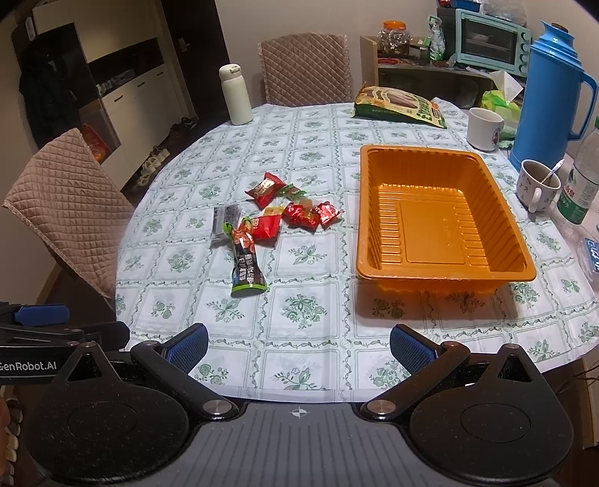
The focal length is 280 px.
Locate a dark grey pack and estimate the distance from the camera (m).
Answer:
[224, 220], 0.422 m

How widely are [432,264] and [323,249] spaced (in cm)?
15.0

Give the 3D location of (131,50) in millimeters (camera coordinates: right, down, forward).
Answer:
(-1639, -2050, 1788)

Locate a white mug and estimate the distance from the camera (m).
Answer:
[485,127], 0.456 m

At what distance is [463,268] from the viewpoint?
0.324 metres

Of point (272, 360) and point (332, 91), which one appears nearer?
point (272, 360)

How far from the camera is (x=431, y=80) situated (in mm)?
1226

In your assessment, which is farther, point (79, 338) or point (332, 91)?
point (332, 91)

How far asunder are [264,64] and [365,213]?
47.45 inches

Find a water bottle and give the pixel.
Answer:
(582, 180)

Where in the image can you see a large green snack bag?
[401,103]

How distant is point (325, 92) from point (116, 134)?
180.4 cm

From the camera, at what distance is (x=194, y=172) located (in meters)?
0.589

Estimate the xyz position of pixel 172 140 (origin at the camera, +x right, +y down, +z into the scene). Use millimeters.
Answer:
(-1317, -1236, 2504)

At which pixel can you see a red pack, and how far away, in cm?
[265, 189], 45.2 cm

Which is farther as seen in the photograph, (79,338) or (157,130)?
(157,130)

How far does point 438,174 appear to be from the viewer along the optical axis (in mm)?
420

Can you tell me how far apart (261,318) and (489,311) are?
0.282m

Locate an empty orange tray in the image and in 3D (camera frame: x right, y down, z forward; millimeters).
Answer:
(442,277), at (142, 18, 252)

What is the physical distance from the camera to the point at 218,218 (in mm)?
428

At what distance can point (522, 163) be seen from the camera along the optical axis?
357mm

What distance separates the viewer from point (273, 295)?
13.65 inches

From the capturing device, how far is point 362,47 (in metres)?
1.127
